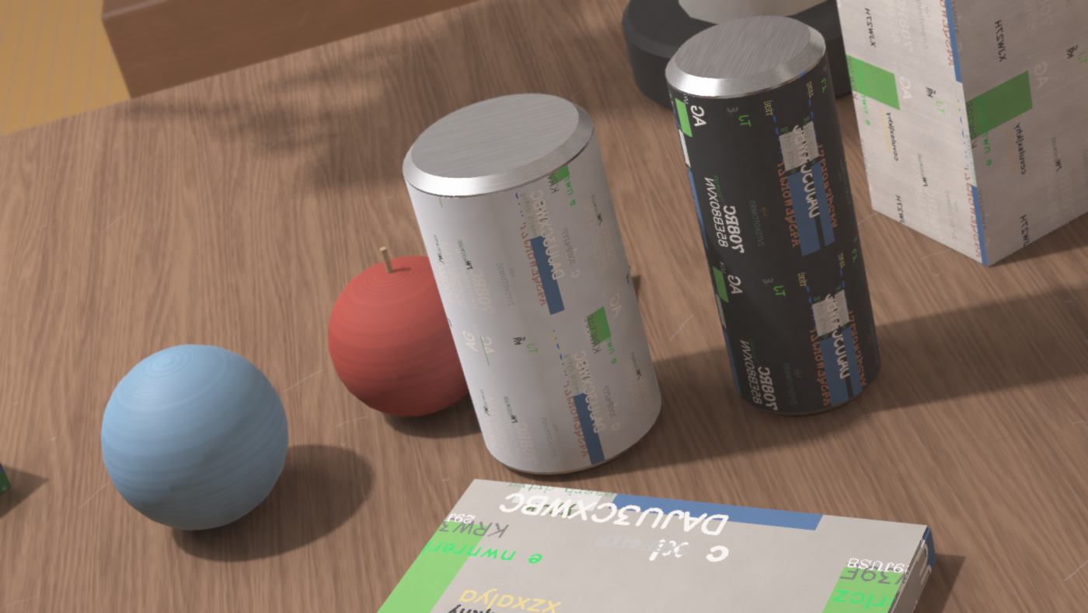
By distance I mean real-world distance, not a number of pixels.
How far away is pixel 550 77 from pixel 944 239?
0.924ft

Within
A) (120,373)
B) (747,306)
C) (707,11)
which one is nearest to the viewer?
(747,306)

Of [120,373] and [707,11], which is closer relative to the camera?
[120,373]

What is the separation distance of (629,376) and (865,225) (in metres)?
0.158

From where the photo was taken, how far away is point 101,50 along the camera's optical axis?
3.102m

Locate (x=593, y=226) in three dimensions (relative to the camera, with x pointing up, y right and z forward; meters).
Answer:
(0.027, 0.016, 0.677)

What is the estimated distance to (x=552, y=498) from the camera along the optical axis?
0.686 meters

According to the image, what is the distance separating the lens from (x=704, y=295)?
0.800 metres

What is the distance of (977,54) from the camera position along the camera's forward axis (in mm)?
728

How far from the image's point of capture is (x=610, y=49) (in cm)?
101.9

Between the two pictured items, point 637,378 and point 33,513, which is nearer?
point 637,378

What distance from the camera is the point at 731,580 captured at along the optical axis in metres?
0.628

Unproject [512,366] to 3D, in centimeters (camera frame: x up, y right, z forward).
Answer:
(-2.0, -1.1, 69.2)

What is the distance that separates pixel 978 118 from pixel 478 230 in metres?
0.199

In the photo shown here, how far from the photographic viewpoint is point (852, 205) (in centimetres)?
68.9

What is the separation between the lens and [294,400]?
805 mm

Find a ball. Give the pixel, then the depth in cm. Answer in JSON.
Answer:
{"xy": [194, 437], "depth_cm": 70.1}

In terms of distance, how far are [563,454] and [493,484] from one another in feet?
0.090
